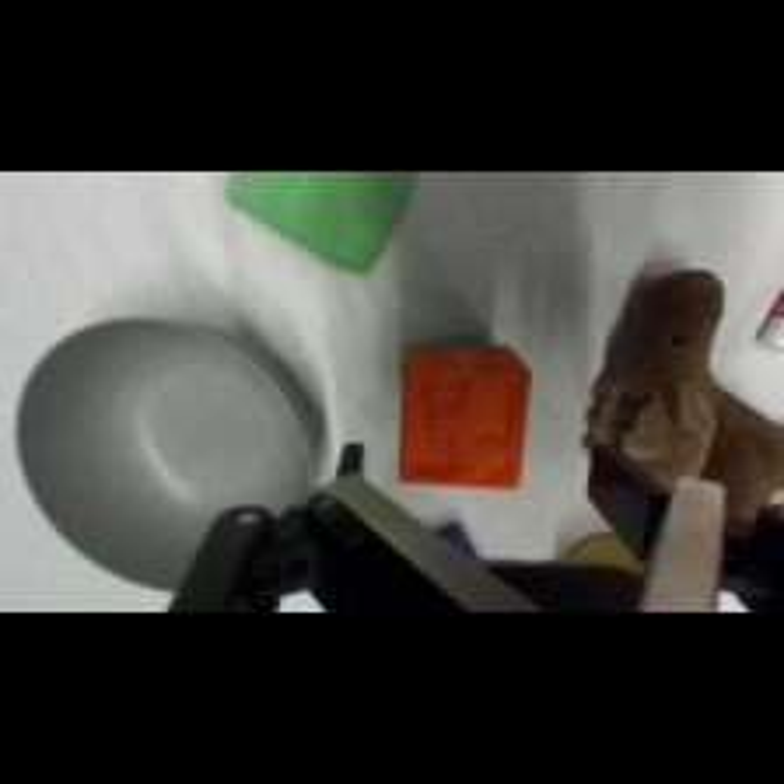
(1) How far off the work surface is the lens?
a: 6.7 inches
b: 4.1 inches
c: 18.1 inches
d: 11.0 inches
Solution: d
